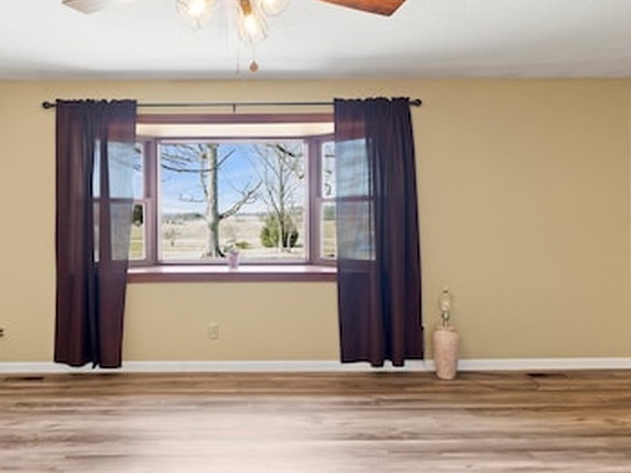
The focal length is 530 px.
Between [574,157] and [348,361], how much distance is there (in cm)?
233

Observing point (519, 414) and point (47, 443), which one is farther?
point (519, 414)

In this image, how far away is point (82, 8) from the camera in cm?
187

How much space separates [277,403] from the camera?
3372mm

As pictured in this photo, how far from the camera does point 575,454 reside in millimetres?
2879

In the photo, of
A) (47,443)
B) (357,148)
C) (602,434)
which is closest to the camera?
(47,443)

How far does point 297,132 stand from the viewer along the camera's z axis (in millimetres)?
4371

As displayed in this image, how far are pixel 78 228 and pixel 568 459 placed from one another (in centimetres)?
330

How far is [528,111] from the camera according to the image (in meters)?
4.32

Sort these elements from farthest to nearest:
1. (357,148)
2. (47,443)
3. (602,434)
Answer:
(357,148), (602,434), (47,443)

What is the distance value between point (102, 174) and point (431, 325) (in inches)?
109

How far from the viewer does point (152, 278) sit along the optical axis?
393cm

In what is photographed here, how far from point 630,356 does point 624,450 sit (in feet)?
5.74

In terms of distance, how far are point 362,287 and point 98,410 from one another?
2.06 meters

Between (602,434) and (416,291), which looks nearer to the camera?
(602,434)

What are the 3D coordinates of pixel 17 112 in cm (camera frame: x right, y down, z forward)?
(-229, -95, 370)

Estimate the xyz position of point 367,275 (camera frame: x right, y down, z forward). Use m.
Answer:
(0.37, 0.29, 4.08)

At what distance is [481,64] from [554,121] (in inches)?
35.0

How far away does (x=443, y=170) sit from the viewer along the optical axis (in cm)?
424

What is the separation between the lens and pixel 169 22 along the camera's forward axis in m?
2.77

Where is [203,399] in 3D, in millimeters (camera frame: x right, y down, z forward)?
(-740, 1062, 3368)

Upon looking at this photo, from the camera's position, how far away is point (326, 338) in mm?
4147
